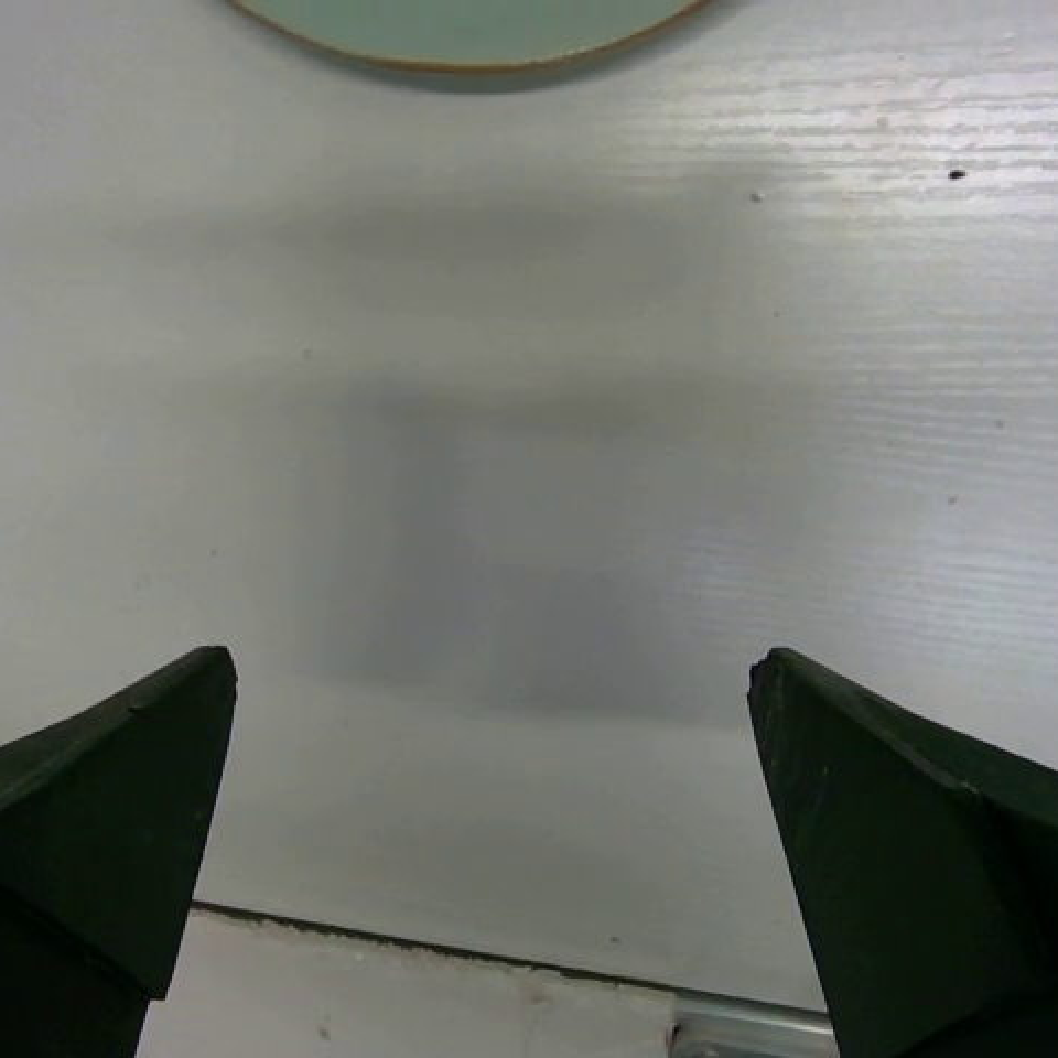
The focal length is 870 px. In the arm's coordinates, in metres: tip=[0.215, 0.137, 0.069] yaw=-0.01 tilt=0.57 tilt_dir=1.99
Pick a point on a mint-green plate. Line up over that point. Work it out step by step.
Mint-green plate: pixel (424, 34)
Spot straight below the gripper: (575, 517)
Offset right in the image ≈ -0.034 m
Offset up in the image ≈ 0.111 m
Image right, in the arm's axes = (cos(yaw), sin(yaw)) = (cos(-0.01), sin(-0.01)) = (1.000, -0.010)
Image up, in the arm's axes = (-sin(yaw), cos(yaw)) = (0.010, 1.000)
Move = offset right · image right + offset up · image up = -0.034 · (1.000, -0.010) + 0.111 · (0.010, 1.000) = (-0.033, 0.111) m
Target = tip + move = (0.215, 0.137) + (-0.033, 0.111) = (0.182, 0.248) m
Distance to move = √((-0.033)² + 0.111²) = 0.116 m
Lined up to begin with (within 0.02 m)? 0.116 ≥ 0.02, so no
